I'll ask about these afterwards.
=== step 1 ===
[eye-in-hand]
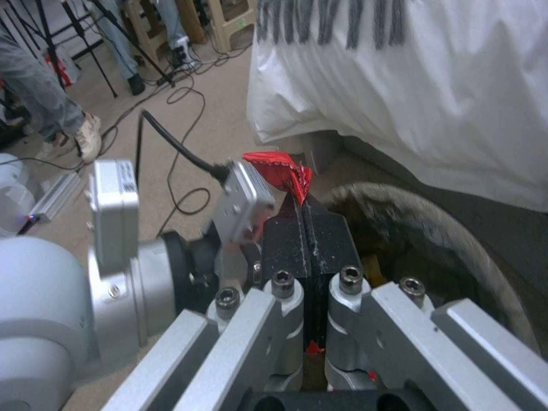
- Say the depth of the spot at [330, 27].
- 56.9 cm
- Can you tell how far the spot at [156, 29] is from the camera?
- 209.2 cm
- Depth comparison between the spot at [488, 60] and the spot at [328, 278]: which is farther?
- The spot at [488, 60]
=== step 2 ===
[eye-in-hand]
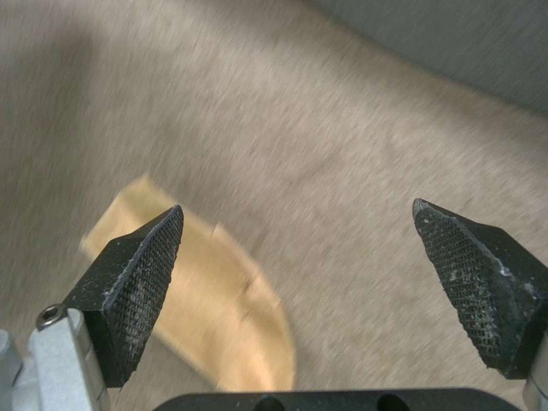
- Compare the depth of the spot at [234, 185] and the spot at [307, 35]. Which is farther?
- The spot at [307, 35]
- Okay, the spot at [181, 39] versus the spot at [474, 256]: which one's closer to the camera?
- The spot at [474, 256]
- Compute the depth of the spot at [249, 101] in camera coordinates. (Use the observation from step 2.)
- 34.3 cm
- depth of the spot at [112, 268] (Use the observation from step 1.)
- 21.2 cm
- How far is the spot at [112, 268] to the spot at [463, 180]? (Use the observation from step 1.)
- 51.6 cm
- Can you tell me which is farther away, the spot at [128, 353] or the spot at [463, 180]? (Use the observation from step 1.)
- The spot at [463, 180]
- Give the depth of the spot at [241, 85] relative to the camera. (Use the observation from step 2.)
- 34.7 cm
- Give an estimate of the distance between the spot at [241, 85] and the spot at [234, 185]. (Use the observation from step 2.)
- 10.4 cm
